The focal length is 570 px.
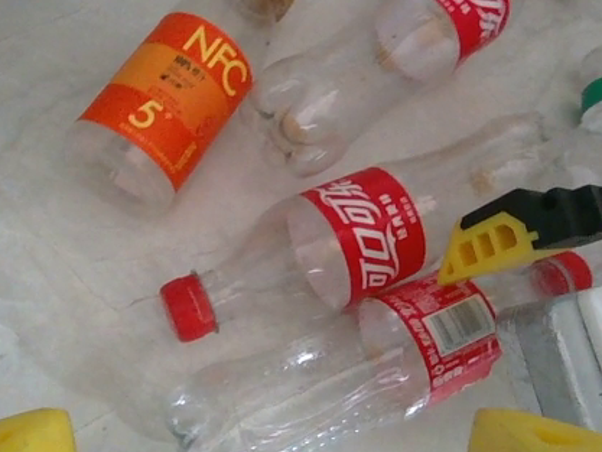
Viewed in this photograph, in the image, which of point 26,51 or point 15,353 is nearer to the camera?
point 15,353

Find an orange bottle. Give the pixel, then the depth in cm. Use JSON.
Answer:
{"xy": [169, 93], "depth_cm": 25.4}

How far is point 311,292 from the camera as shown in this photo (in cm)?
30.2

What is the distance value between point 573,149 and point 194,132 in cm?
27.3

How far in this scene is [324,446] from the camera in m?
0.28

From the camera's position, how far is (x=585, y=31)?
1.398 ft

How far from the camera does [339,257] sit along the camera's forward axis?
265 millimetres

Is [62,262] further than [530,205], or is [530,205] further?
[62,262]

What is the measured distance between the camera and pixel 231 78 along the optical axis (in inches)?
10.83

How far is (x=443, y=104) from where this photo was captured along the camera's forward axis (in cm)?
37.4

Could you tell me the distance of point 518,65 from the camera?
1.312 feet

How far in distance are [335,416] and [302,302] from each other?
6.7cm

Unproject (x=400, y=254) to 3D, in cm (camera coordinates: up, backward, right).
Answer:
(-1.4, -27.8, 4.8)

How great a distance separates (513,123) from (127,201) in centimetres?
22.4

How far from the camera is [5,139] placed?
0.939 feet

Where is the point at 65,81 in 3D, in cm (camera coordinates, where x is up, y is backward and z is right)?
(7.9, -30.2, -12.9)

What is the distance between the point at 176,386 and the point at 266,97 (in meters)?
0.15
